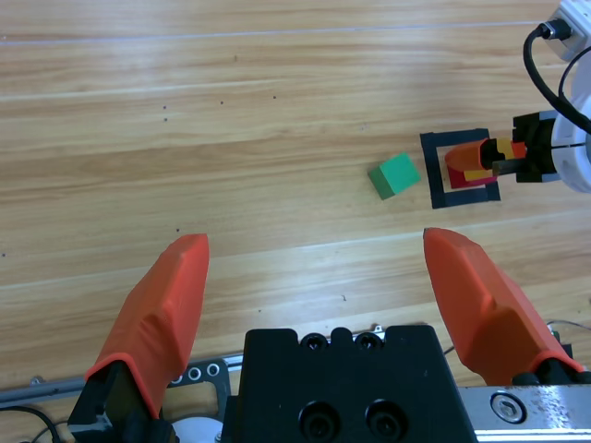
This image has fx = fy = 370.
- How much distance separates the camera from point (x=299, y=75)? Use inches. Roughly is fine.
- 19 in
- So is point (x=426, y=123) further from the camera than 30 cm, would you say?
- Yes
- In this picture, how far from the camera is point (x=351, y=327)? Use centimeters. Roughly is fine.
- 44 cm
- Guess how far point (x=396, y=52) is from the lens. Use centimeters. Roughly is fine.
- 49 cm
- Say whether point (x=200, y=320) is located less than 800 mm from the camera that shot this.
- Yes
